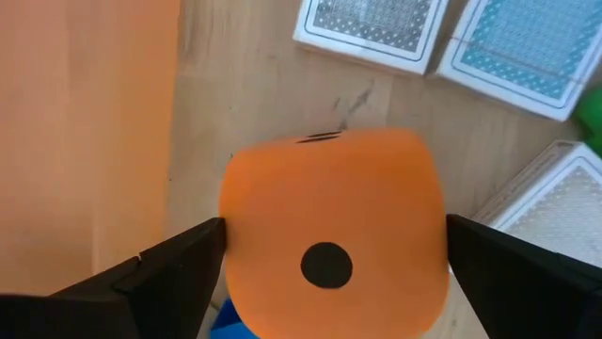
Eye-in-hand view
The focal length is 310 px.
In the wrist camera frame, the gripper points at the orange die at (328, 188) by going up.
